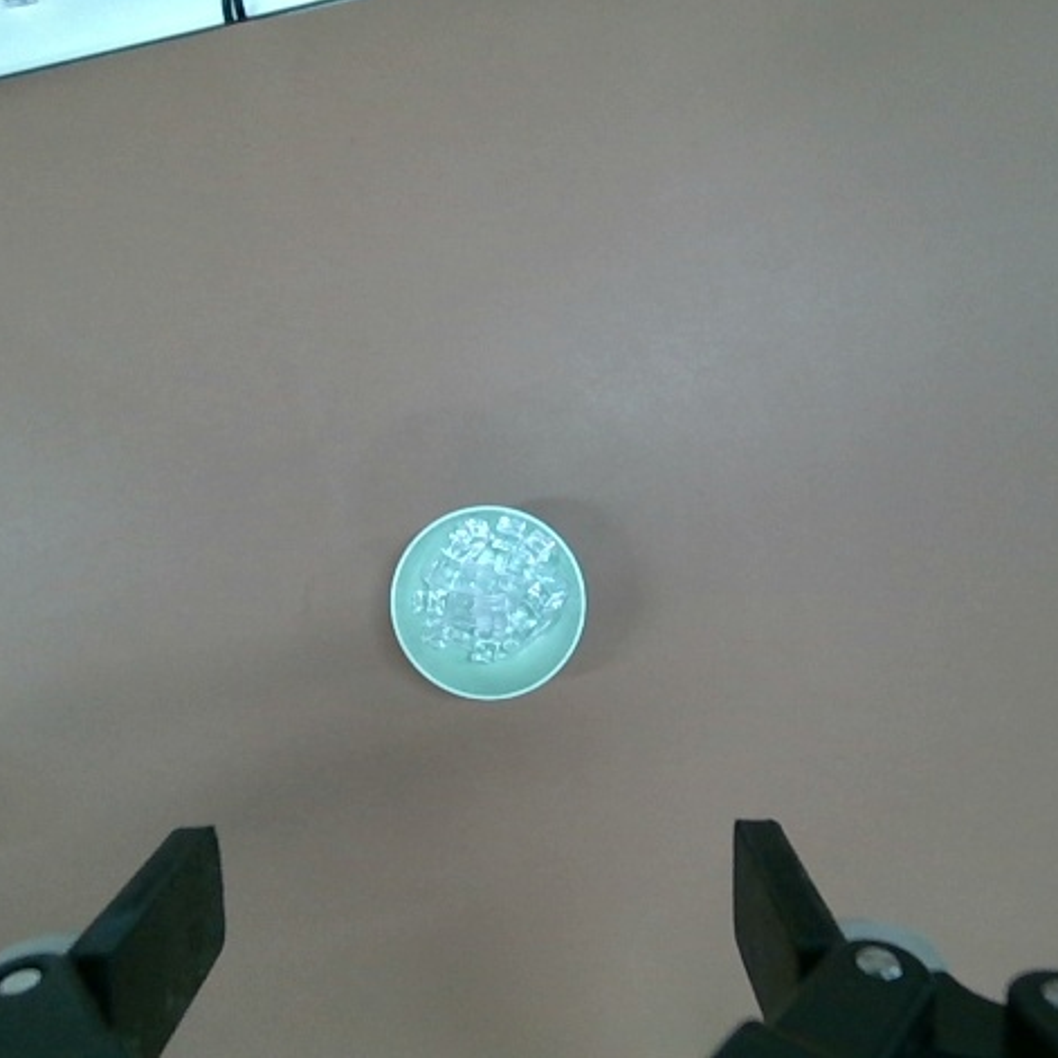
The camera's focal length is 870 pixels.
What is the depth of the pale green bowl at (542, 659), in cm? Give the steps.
Actual size ≈ 13.7 cm
Opposite edges: (391, 603), (585, 603)
Apparent size = 585 − 391 = 194 px
Distance = focal length × actual size / apparent size = 870 × 13.7 / 194 = 61.4 cm
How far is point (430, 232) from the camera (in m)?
0.64
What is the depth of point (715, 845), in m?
0.66
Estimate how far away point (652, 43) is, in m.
0.63
